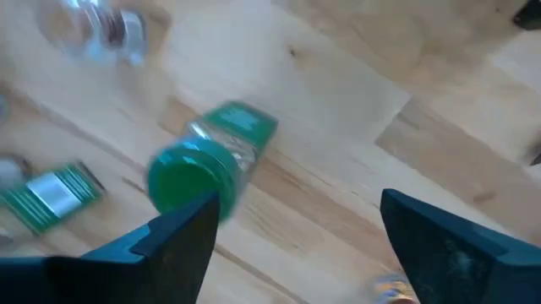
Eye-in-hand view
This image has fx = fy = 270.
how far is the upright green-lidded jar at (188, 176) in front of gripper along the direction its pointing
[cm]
I'd say 1.6 cm.
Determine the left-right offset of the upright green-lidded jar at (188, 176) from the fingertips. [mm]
50 mm left, roughly.
